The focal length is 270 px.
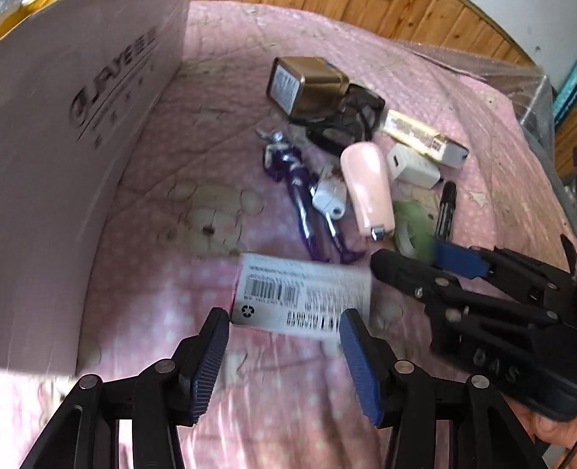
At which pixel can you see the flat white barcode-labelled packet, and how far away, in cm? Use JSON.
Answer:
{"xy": [303, 298], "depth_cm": 12.7}

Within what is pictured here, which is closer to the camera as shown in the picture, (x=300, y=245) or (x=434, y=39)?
(x=300, y=245)

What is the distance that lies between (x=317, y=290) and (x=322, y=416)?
0.218ft

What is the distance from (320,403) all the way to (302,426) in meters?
0.015

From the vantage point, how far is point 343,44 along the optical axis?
377mm

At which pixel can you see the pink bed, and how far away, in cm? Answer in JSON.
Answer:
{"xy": [220, 436], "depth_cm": 9.8}

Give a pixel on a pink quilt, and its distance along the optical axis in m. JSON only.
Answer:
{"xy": [329, 42], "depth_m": 0.363}

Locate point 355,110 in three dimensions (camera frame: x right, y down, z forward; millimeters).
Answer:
(60, -111, 218)

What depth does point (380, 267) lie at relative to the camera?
140 mm

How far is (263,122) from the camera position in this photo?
21.0 centimetres

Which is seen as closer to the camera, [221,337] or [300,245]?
[221,337]

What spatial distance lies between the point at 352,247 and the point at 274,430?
0.387 feet

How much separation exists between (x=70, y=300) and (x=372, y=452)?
0.175m

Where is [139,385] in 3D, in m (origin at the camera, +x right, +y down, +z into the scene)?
(-0.043, 0.044, 0.061)

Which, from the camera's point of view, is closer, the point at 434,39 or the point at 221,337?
the point at 221,337

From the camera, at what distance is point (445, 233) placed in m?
0.194

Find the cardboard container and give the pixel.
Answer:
[36,182]

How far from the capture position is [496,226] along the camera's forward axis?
0.216 m

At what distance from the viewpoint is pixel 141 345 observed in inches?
4.33

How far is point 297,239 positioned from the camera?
0.535 ft

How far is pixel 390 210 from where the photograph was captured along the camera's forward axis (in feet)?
0.530
